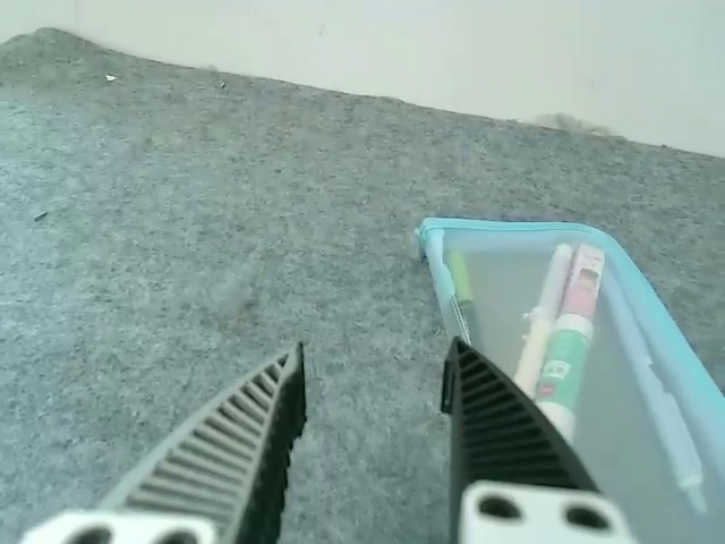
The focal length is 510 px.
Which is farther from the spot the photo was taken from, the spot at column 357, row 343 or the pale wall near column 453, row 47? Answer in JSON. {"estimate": "pale wall near column 453, row 47"}
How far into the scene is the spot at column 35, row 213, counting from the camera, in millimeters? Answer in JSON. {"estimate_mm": 298}
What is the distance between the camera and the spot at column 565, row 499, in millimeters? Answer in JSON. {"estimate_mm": 74}
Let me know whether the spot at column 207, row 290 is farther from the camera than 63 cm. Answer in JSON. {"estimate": false}
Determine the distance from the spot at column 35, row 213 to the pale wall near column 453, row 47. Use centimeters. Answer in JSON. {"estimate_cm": 28.5}
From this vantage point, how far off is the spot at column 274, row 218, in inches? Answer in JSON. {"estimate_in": 11.9}
